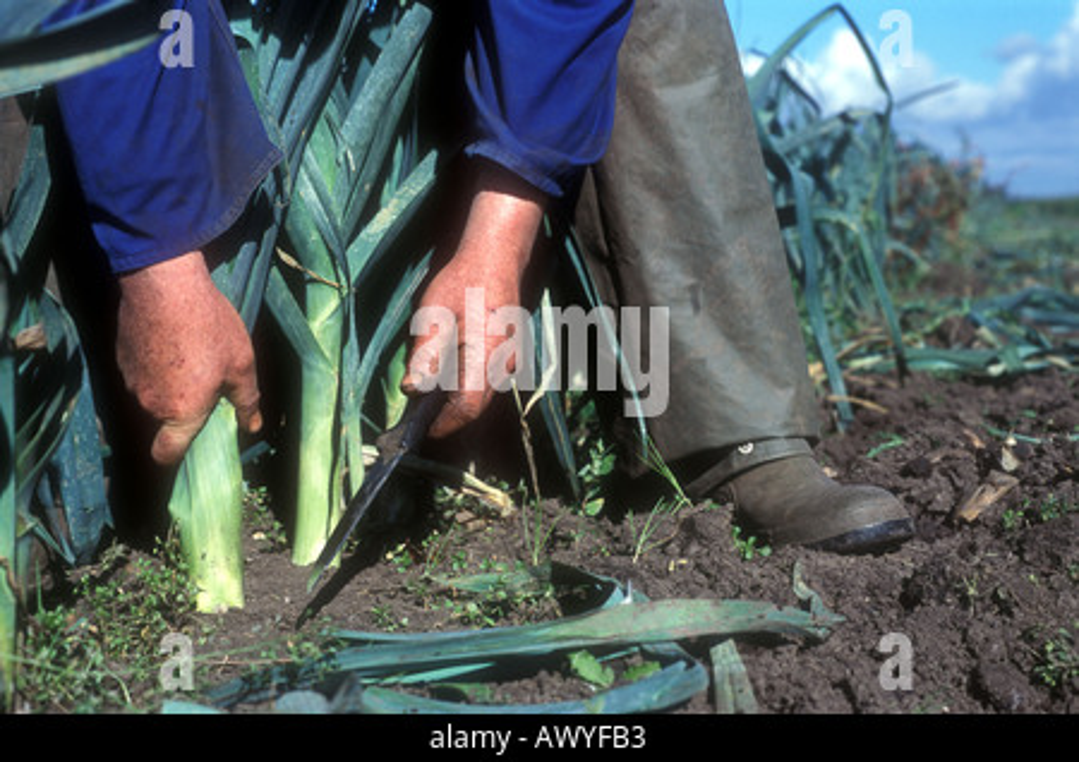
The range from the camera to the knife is 1082mm.
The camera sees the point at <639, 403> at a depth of 1245mm.
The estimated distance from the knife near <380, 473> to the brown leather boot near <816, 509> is 335mm.
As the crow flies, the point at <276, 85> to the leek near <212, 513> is 308mm.
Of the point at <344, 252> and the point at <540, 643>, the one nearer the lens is the point at <540, 643>.
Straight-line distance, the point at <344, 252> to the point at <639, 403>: 269mm.
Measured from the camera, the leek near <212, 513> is 1120mm away.
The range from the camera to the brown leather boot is 1185mm.
